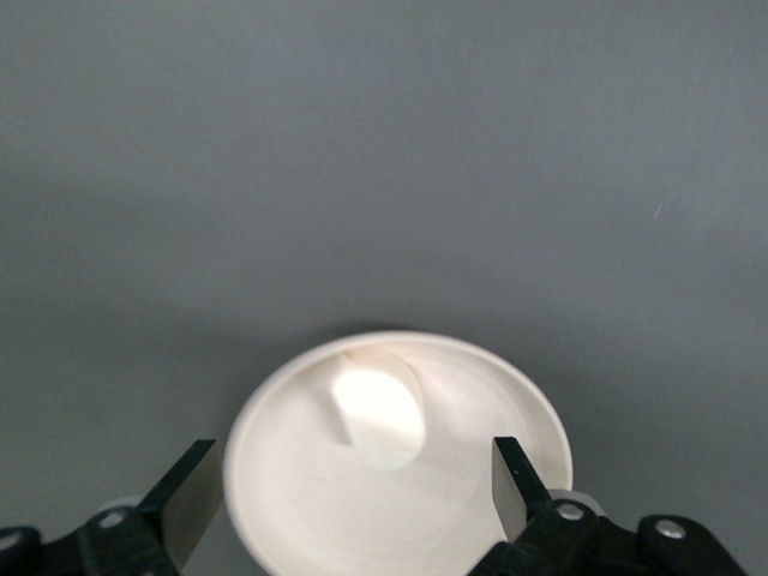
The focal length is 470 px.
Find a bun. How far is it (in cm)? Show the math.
Pixel: (382, 414)
Endpoints: (337, 415), (422, 405)
Size in pixels = √((422 − 337)² + (415 − 405)²) = 86 px
Physical size ≈ 5.2 cm
Depth = focal length × physical size ÷ size in pixels = 470 × 5.2 ÷ 86 = 28.4 cm
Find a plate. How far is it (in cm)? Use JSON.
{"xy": [270, 480], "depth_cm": 28.4}
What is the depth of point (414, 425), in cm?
28.4
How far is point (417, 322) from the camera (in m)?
0.272
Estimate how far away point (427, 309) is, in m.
0.269
